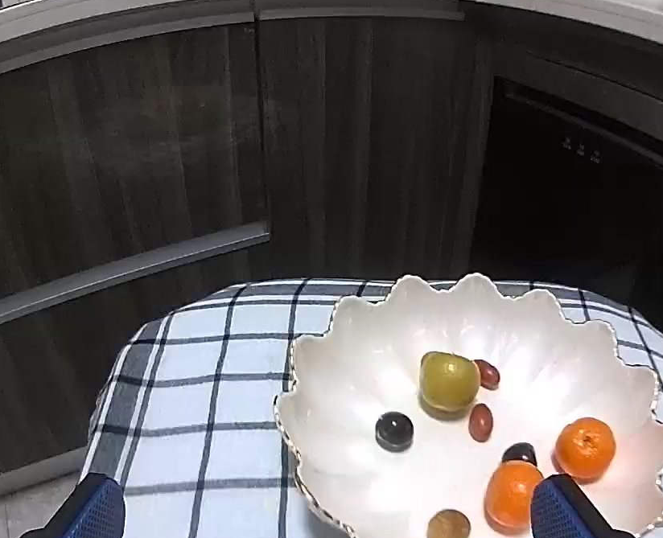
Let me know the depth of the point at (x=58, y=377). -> Around 0.695 meters.
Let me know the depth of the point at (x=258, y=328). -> Around 0.464 meters.
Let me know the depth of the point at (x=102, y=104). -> Around 0.553 meters.
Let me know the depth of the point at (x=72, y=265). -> Around 0.634 meters.
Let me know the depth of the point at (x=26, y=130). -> Around 0.515 meters.
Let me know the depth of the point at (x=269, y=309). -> Around 0.490 meters.
